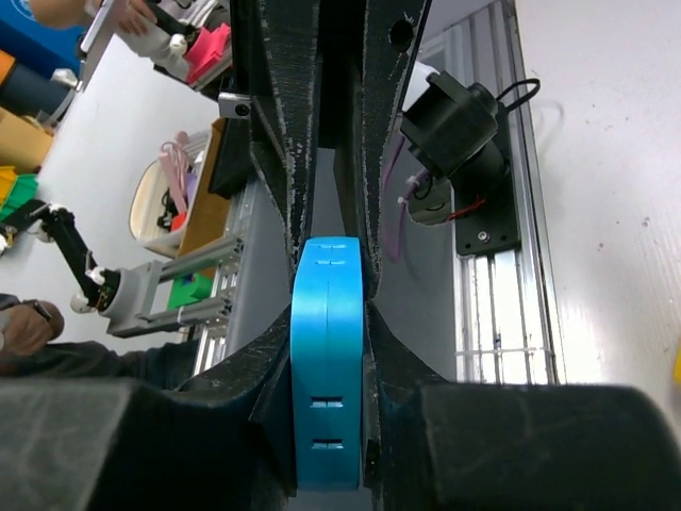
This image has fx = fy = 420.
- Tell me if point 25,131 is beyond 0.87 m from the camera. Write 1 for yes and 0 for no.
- 1
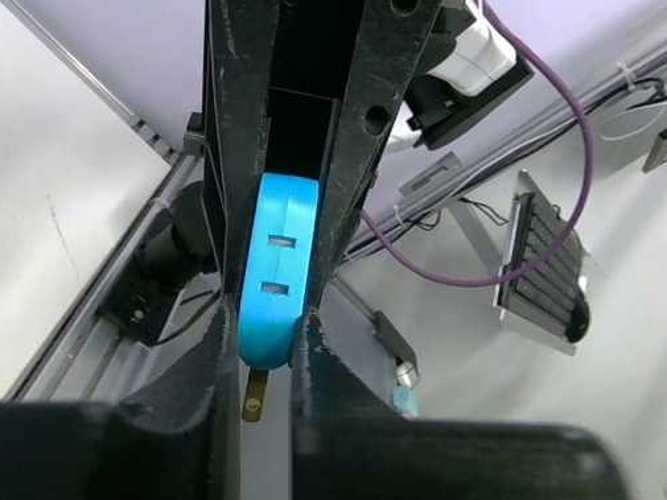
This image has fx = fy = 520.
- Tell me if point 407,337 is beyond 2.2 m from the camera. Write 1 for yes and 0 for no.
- 0
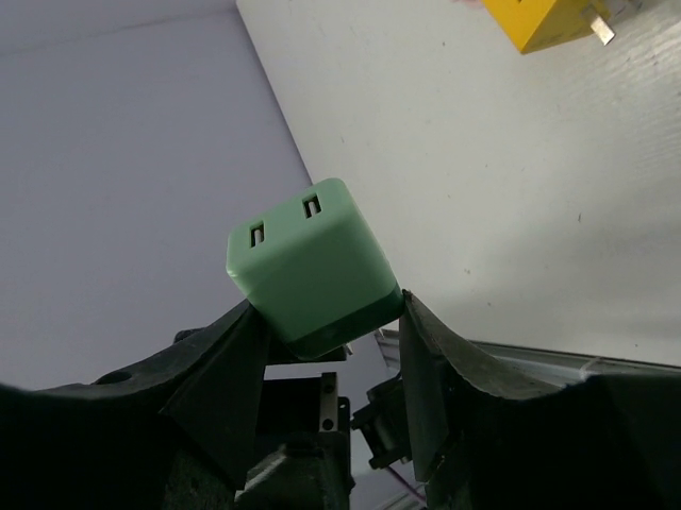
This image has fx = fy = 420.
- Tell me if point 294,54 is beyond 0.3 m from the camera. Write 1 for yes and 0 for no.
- 1
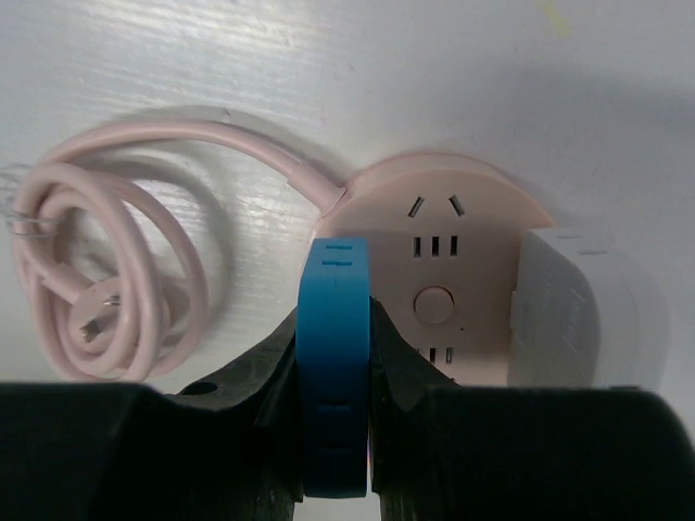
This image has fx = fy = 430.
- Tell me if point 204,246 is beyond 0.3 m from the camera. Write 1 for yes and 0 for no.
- 0
